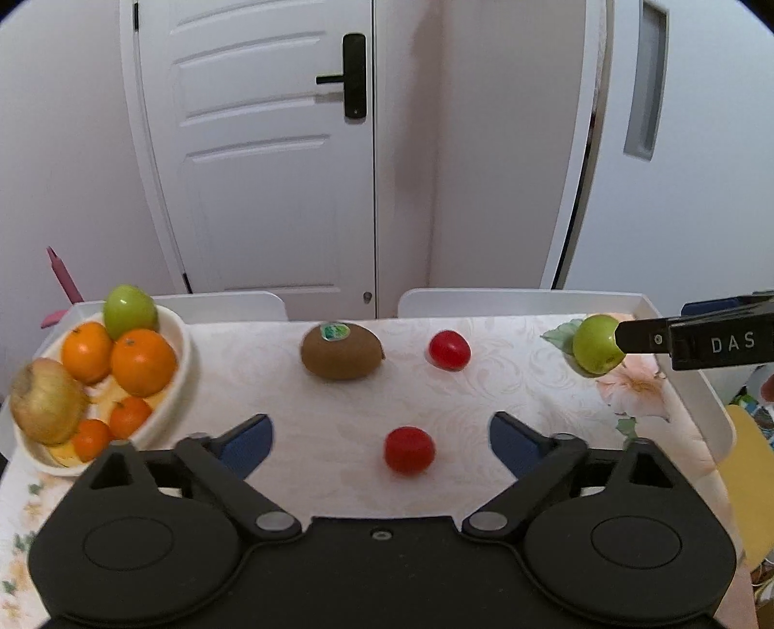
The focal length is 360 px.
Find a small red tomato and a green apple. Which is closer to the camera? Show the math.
Small red tomato: pixel (409, 448), depth ≈ 20.9 cm
Green apple: pixel (130, 308), depth ≈ 25.4 cm
Depths: 20.9 < 25.4
Closer to the camera: small red tomato
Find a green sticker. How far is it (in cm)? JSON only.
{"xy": [332, 330], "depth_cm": 26.9}
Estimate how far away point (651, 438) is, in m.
0.226
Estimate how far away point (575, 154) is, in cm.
28.9
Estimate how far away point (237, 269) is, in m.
1.241
